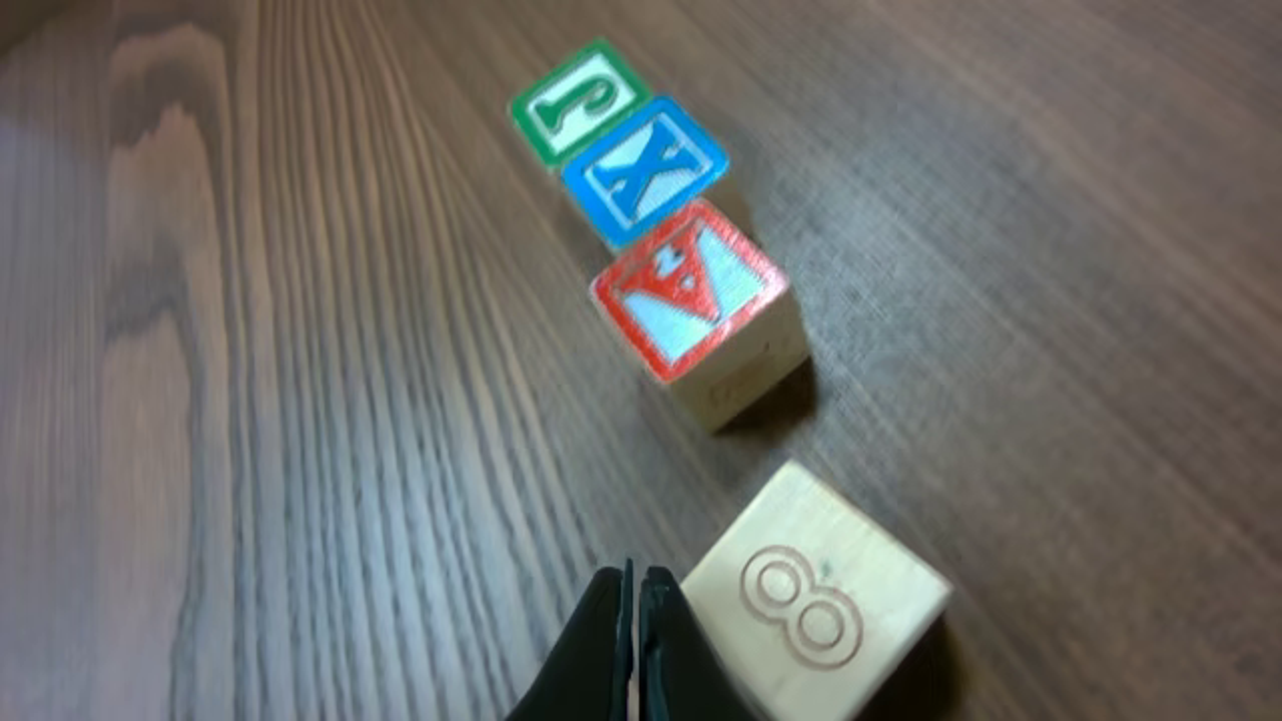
The width of the red-faced cube seen at x=692, y=293 is 1.1 inches.
Of the red-faced cube seen at x=692, y=293 and the green-faced cube seen at x=593, y=91, nearest the camera position is the red-faced cube.
